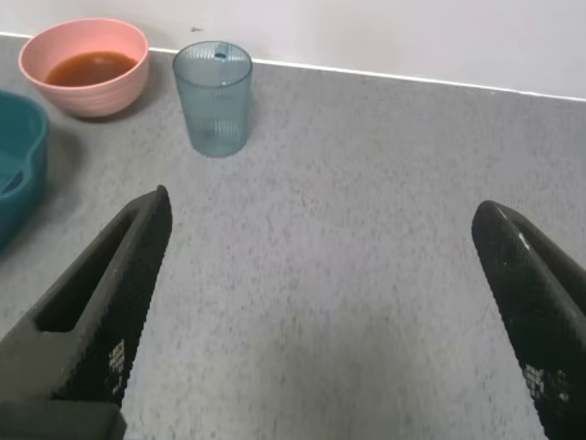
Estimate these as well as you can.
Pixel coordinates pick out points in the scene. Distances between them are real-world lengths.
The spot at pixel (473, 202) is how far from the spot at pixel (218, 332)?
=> 0.334 meters
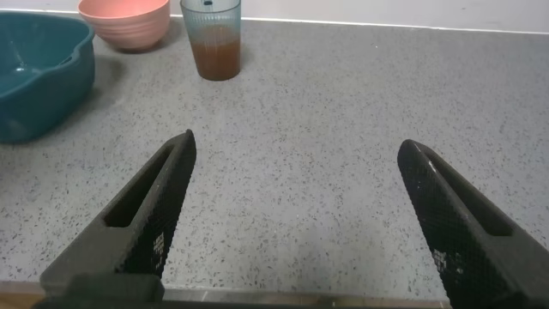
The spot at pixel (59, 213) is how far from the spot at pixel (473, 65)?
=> 0.658 meters
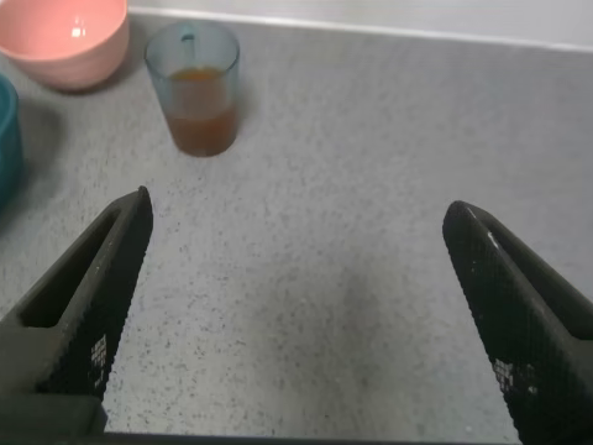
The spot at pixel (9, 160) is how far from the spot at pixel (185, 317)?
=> 0.209 meters
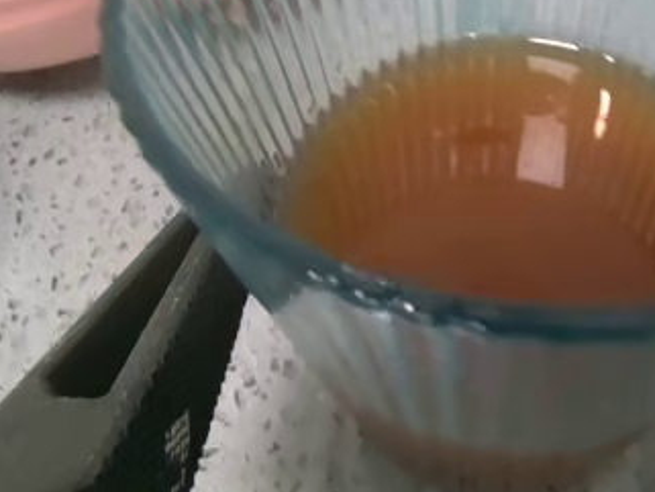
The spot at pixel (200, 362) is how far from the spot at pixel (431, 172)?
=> 0.058 meters
